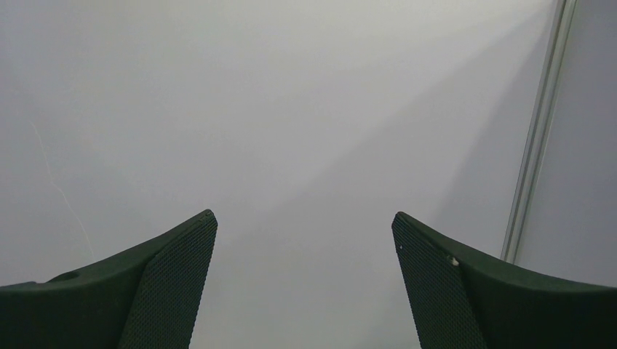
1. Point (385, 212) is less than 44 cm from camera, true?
no
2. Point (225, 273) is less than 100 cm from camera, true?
yes
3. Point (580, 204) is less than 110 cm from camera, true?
yes
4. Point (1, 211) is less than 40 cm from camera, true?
no
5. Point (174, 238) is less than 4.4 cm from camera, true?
no
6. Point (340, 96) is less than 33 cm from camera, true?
no
